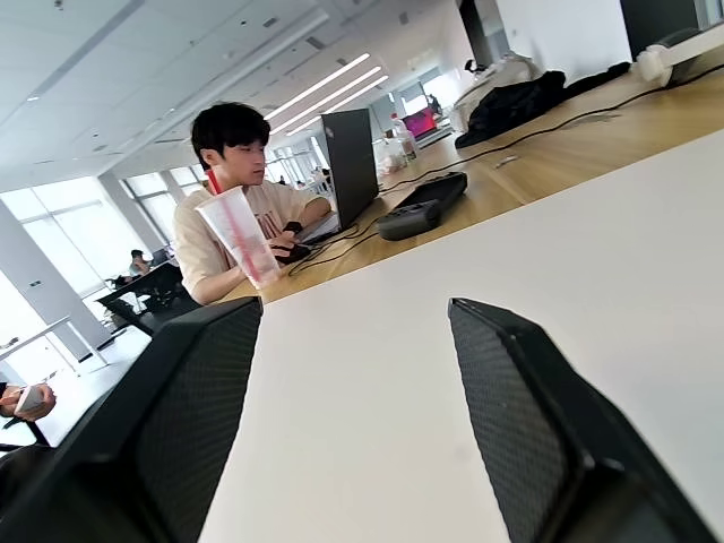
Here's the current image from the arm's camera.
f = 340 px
The camera depth at the surface at (258, 240) is 62 cm.
The camera depth at the surface at (213, 467) is 7 cm.
The camera depth at the surface at (479, 224) is 41 cm.
The camera depth at the open laptop at (347, 157) is 79 cm.
The camera depth at the surface at (552, 200) is 36 cm.
The camera depth at the surface at (536, 188) is 44 cm.
The vector from the open laptop at (347, 157) to the surface at (536, 188) has a length of 48 cm.
The surface at (479, 224) and the surface at (197, 356) are 39 cm apart.
